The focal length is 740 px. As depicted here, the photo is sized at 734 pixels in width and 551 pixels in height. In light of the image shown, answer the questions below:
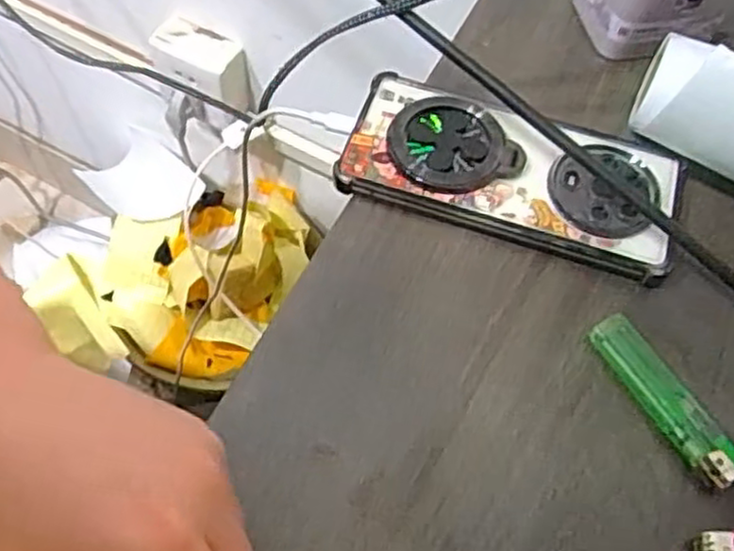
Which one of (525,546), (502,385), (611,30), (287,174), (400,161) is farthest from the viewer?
(287,174)

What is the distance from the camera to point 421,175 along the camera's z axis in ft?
1.17

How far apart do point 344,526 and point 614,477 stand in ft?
0.37

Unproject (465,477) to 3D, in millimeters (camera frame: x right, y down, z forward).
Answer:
(40, 82, 298)

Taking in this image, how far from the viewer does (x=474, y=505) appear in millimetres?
293

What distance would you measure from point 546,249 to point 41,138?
957 mm

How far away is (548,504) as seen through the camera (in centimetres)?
29.7

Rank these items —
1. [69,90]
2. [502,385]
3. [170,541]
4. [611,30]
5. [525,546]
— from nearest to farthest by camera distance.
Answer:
[170,541] < [525,546] < [502,385] < [611,30] < [69,90]

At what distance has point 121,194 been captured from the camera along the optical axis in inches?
39.42

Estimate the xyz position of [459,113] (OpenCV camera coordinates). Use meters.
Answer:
(0.047, -0.082, 0.372)

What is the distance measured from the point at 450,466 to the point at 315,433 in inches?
2.23

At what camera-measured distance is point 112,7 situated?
766mm

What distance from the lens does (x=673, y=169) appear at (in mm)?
372

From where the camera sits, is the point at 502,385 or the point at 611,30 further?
the point at 611,30

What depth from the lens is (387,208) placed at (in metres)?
0.36

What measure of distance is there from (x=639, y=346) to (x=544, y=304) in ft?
0.15

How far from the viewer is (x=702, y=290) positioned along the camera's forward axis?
34.9 cm

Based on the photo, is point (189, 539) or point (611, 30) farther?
point (611, 30)

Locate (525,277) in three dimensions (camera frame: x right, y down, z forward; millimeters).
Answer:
(75, 1, 350)

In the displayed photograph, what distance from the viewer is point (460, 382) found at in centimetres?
31.8

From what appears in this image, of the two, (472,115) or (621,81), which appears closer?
(472,115)

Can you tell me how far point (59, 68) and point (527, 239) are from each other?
0.79m
